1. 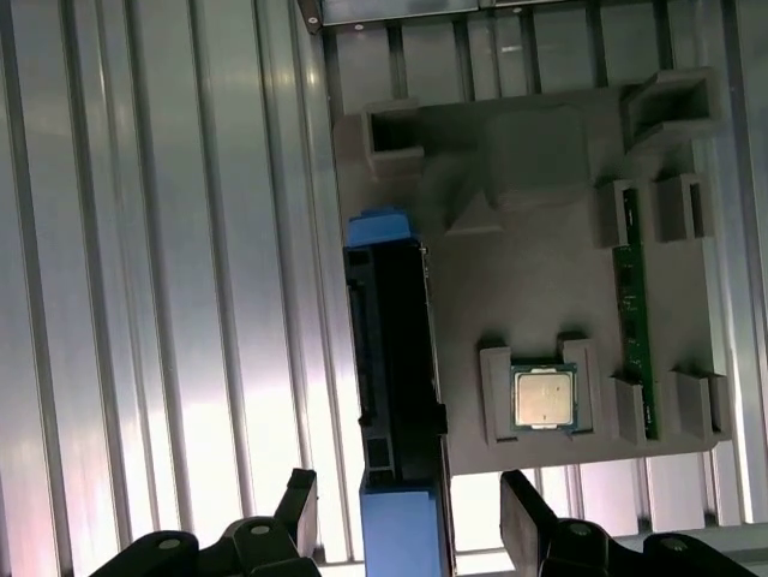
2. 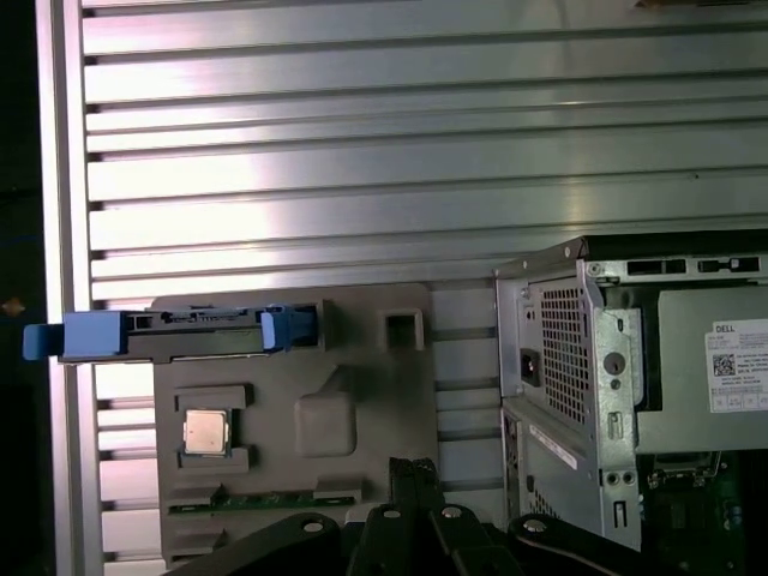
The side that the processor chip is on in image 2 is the left.
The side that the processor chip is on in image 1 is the right.
